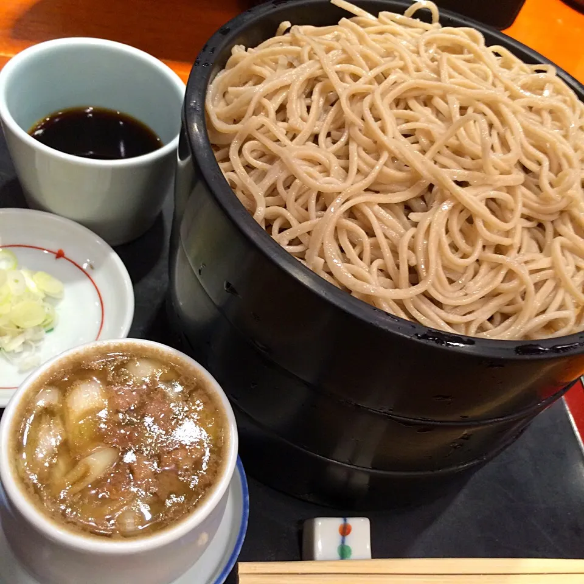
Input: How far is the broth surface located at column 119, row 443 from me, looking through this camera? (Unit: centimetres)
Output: 28.6cm.
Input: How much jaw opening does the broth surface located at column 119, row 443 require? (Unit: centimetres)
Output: 6.8cm.
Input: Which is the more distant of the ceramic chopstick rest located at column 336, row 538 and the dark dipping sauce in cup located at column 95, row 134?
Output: The dark dipping sauce in cup.
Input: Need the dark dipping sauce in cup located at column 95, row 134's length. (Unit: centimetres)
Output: 5.9cm.
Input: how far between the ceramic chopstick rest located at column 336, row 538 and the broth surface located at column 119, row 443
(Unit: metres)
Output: 0.094m.
